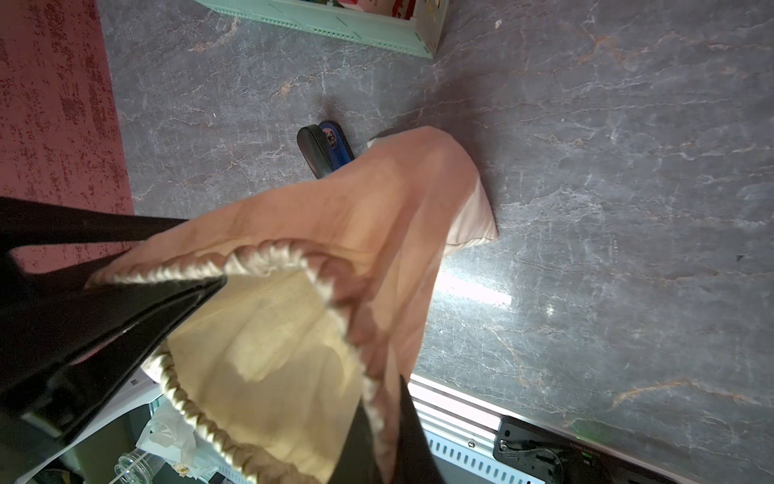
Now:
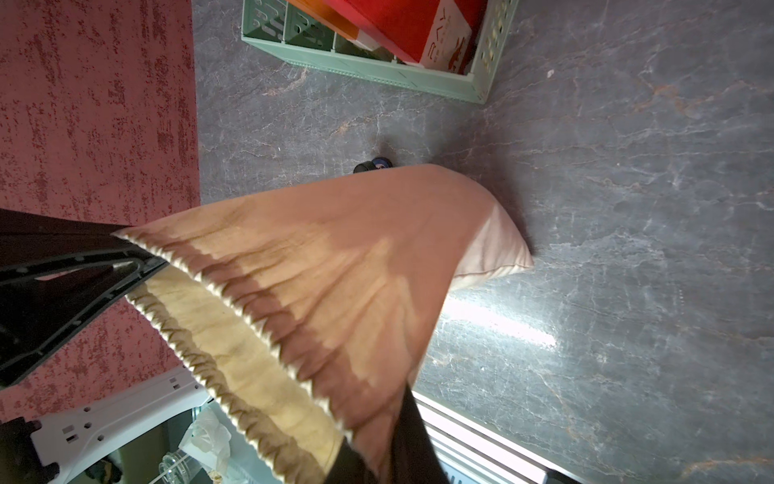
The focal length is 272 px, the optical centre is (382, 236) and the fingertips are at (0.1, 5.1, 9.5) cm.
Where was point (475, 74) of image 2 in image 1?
[418, 18]
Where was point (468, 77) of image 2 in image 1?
[411, 21]
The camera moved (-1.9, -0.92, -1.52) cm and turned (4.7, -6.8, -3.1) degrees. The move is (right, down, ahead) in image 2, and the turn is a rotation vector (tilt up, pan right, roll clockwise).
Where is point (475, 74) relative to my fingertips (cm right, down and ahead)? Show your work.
Match in image 1: (418, 18)
Lens distortion: small, but non-square pixels can throw off triangulation
Depth: about 25.2 cm
Right of the camera: about 8.7 cm
Down from the camera: about -14.1 cm
From the fingertips = (right, down, depth) - fingertips = (8.7, -14.1, 25.2) - (0.1, 5.1, 9.5) = (8.6, -19.2, 15.7) cm
Would the fingertips close on that exact spot? no
